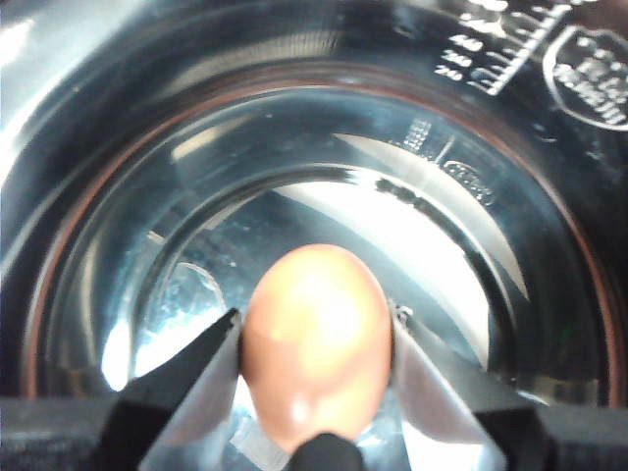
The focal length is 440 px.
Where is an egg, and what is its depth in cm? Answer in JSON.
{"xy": [317, 350], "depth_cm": 10.4}
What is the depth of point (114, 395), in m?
0.08
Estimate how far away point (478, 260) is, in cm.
16.8
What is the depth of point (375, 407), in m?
0.12
